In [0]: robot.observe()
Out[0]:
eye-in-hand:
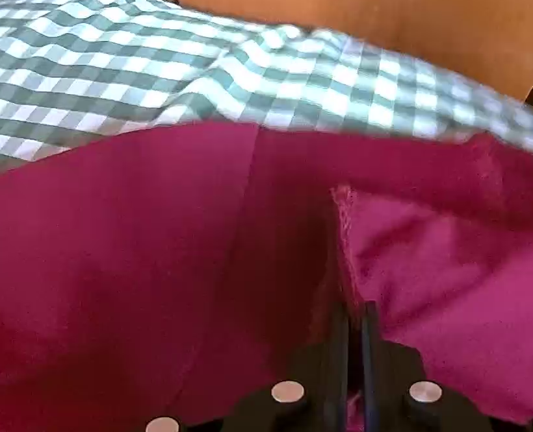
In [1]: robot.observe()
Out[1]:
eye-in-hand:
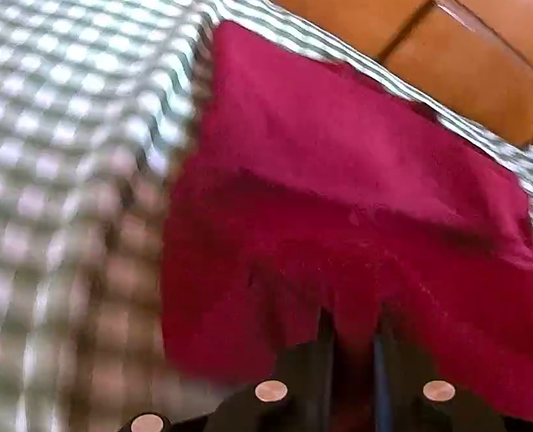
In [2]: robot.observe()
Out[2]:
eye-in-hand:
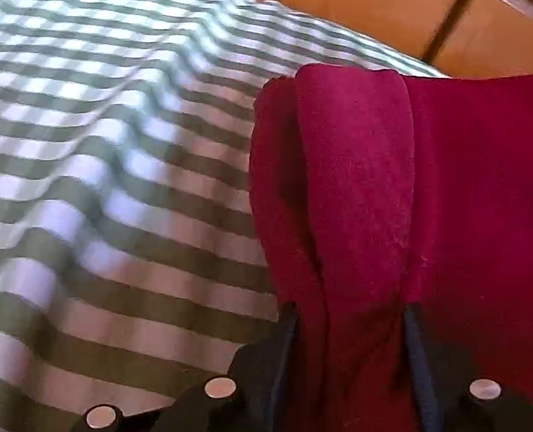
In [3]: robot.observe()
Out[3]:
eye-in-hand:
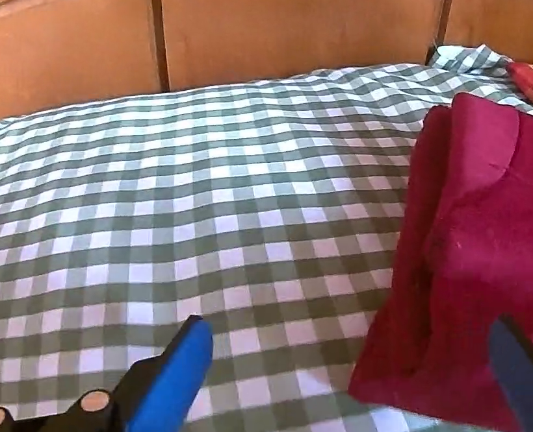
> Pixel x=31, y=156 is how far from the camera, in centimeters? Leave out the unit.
33.8
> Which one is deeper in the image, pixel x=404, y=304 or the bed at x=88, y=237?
bed at x=88, y=237
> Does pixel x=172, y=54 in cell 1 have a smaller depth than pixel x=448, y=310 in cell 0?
no
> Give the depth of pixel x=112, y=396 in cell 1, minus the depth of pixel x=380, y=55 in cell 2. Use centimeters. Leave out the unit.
-21.9
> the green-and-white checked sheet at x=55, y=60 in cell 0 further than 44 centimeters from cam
no
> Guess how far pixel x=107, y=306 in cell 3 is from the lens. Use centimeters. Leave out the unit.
21.5
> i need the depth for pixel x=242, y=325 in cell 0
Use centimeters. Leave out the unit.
13.1
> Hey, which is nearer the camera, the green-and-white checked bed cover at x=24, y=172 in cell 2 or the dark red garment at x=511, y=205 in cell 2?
dark red garment
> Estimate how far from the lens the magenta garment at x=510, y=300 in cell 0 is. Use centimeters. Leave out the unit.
13.8
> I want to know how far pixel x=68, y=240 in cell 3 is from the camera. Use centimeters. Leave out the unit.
25.1
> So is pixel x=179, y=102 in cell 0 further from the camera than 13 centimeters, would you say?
yes
